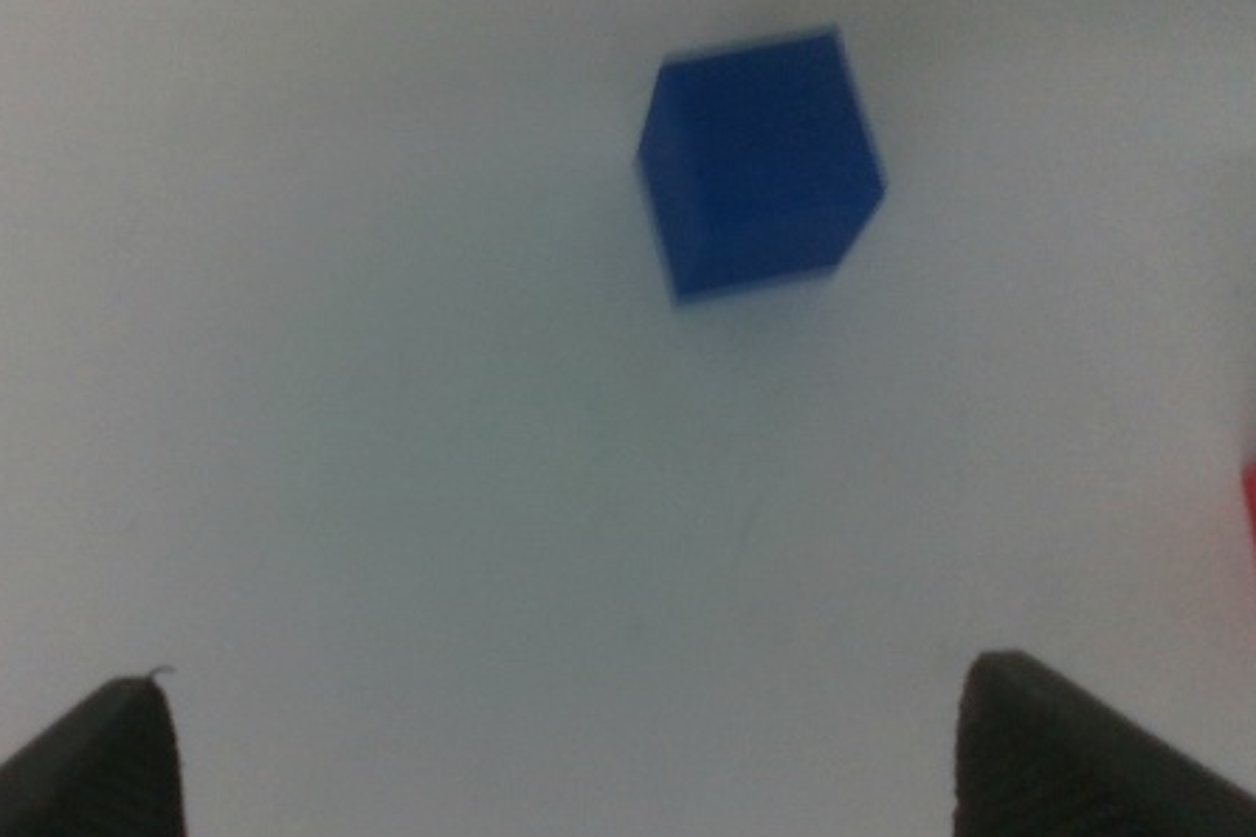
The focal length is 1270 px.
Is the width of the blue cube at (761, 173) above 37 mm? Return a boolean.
true

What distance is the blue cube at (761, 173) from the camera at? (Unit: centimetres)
33.9 cm, roughly.

